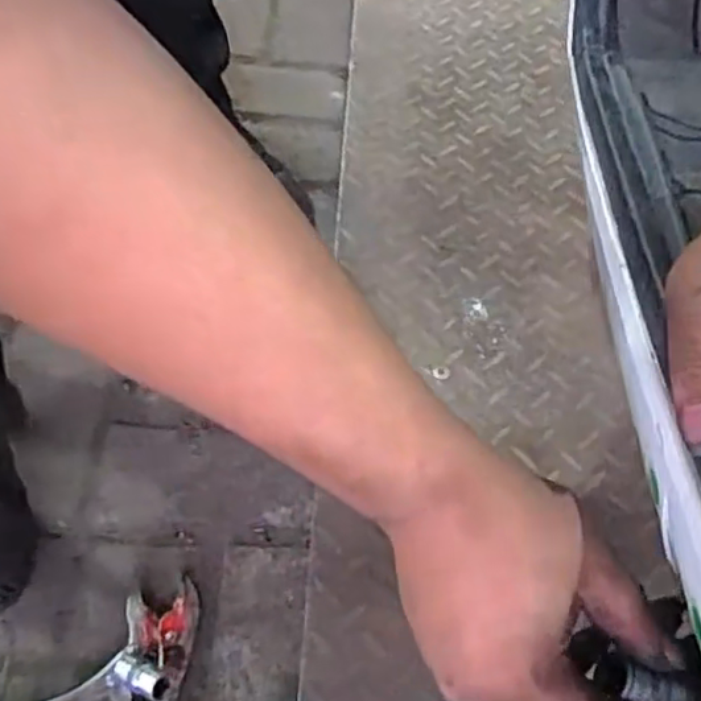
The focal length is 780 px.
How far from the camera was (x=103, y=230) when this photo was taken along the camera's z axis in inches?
9.63

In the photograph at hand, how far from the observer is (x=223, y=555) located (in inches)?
25.18

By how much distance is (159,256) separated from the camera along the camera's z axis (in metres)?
0.251

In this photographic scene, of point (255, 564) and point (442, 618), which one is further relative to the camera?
point (255, 564)

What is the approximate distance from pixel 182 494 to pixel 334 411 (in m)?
0.440

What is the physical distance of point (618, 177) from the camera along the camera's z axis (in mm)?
377

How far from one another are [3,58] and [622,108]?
30.1 centimetres

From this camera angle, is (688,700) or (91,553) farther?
(91,553)

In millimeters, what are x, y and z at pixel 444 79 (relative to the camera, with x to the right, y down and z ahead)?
(123, -333, 1030)

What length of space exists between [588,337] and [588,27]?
381 millimetres

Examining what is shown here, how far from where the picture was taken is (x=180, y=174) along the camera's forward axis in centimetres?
25.2

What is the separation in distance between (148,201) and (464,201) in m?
0.682

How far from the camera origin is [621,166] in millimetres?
379

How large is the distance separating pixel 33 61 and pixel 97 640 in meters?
0.487

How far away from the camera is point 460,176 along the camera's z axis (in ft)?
3.013

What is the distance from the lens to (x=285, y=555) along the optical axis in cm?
64.0

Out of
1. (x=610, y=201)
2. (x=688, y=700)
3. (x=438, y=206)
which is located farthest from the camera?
(x=438, y=206)

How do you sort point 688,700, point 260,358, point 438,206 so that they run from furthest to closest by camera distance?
point 438,206
point 688,700
point 260,358

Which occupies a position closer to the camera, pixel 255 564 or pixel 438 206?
pixel 255 564

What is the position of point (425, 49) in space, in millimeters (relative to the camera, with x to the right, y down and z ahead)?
(102, -379, 1061)

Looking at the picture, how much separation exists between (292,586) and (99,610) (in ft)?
0.490

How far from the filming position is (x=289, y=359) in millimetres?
264

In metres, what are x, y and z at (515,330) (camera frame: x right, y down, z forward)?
(0.166, -0.018, 0.776)
